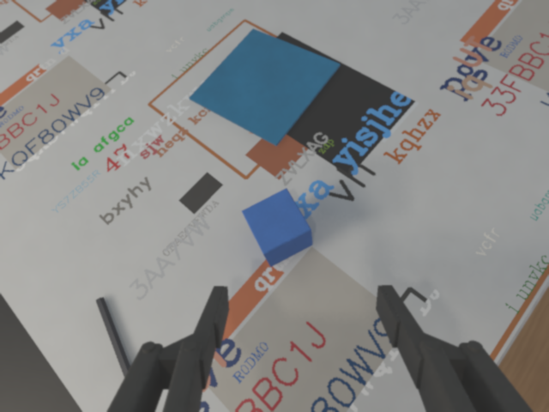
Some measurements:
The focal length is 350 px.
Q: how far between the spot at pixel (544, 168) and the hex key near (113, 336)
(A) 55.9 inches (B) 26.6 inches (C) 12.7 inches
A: C
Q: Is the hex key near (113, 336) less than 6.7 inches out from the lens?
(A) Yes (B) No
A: B
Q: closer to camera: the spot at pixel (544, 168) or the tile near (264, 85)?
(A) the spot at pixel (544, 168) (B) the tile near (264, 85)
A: A
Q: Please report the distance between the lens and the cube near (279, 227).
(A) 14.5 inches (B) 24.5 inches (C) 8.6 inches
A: C
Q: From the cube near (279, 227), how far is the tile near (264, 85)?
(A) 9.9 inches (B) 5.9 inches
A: B
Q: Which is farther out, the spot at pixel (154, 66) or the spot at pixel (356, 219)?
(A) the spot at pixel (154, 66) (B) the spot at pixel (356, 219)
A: A
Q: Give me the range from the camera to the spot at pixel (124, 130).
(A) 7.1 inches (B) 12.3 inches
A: B
